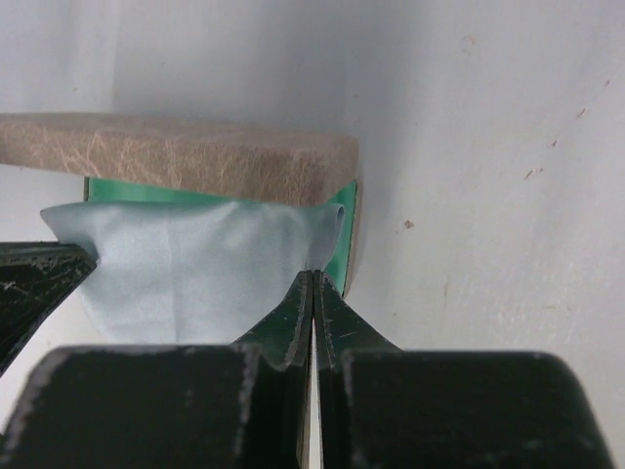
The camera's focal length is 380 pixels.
Could you check which is nearer to the camera, the spot at <430, 240> or the spot at <318, 161>? Tell me briefly.
The spot at <318, 161>.
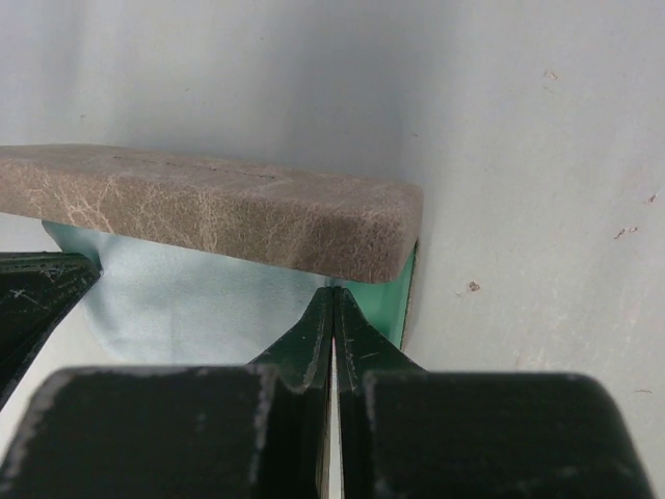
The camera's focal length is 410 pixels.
Could you check which is nearer to the camera, the spot at <106, 212> or the spot at <345, 169>? Tell me briefly.
The spot at <106, 212>.
